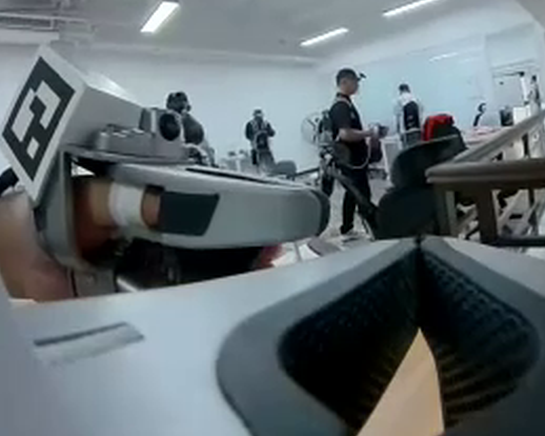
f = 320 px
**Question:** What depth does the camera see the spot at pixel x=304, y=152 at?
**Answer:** About 7.29 m from the camera.

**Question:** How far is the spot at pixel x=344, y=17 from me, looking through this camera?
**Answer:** I'd say 5.77 m.

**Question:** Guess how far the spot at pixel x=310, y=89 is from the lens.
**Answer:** 7.04 m.

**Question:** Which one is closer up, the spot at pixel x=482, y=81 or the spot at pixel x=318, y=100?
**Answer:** The nearer one is the spot at pixel x=482, y=81.

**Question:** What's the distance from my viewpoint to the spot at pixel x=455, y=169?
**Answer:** About 0.84 m.

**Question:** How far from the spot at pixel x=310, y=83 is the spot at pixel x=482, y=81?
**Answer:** It's about 4.00 m.

